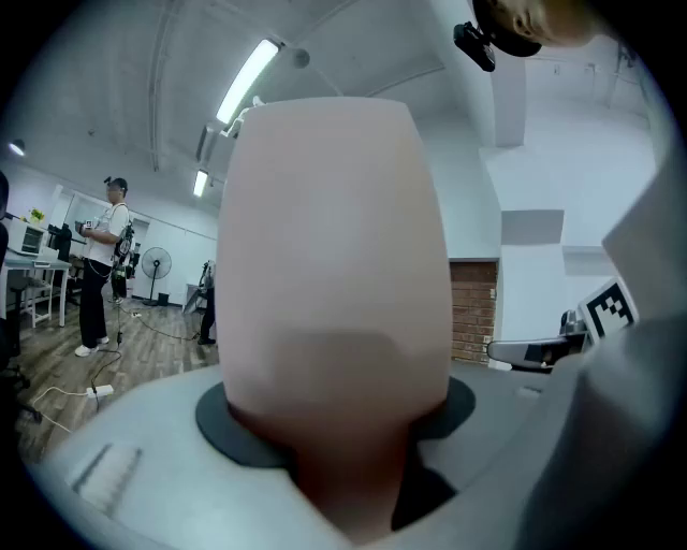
Estimate the true distance between the folder near x=334, y=259 and point x=231, y=281.
A) 3.2 inches
B) 5.3 inches
C) 1.2 inches
D) 1.9 inches

D) 1.9 inches

What distance separates point x=388, y=335 from point x=403, y=342? Report lengths in inches.

0.3 inches.

Between point x=449, y=243 and point x=386, y=290, how far is it?
A) 47.3 inches
B) 31.2 inches
C) 71.7 inches
D) 108.6 inches

A) 47.3 inches

How far into the scene is point x=231, y=281, counting from the camera?
A) 15.3 inches
B) 8.5 inches
C) 4.7 inches
D) 2.6 inches

D) 2.6 inches

I'd like the distance from the camera to the folder near x=334, y=259.
A) 5.1 inches
B) 2.6 inches

B) 2.6 inches

How far does the camera sit from point x=466, y=323?
A) 17.8 inches
B) 151.1 inches
C) 36.3 inches
D) 74.1 inches

C) 36.3 inches

